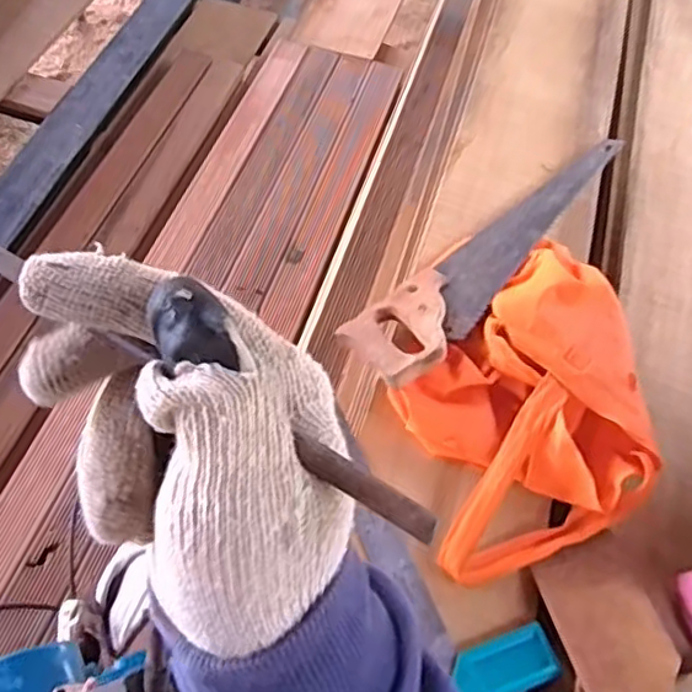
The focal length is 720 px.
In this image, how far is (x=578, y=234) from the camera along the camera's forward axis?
94.7 centimetres

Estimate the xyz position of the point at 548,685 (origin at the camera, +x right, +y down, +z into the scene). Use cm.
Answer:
(15.3, 26.7, 67.8)

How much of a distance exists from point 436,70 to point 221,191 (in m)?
0.453

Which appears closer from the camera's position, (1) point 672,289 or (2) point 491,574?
(2) point 491,574

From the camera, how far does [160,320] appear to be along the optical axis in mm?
204

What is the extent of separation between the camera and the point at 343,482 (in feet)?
0.703

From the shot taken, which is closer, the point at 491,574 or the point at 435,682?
the point at 435,682

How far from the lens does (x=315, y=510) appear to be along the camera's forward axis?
21.3cm

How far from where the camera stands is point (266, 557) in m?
0.204

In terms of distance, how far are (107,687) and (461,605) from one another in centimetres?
35.3

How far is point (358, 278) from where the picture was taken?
1028 mm

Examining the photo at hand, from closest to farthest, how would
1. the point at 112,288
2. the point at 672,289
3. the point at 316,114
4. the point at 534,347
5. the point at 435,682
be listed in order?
the point at 112,288 → the point at 435,682 → the point at 534,347 → the point at 672,289 → the point at 316,114

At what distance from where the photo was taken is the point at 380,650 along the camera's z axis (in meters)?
0.250

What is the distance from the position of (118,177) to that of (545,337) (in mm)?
812

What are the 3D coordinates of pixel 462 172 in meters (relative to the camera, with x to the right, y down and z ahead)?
(0.144, -0.230, 0.949)

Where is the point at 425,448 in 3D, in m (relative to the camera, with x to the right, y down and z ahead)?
(0.069, 0.092, 0.749)

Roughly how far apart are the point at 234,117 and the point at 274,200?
9.26 inches

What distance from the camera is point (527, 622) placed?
69.9cm

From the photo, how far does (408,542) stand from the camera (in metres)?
0.703

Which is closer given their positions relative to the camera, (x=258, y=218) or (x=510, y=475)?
(x=510, y=475)

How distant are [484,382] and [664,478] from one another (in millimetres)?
184

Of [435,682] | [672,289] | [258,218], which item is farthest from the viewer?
[258,218]

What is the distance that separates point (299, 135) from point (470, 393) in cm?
76.8
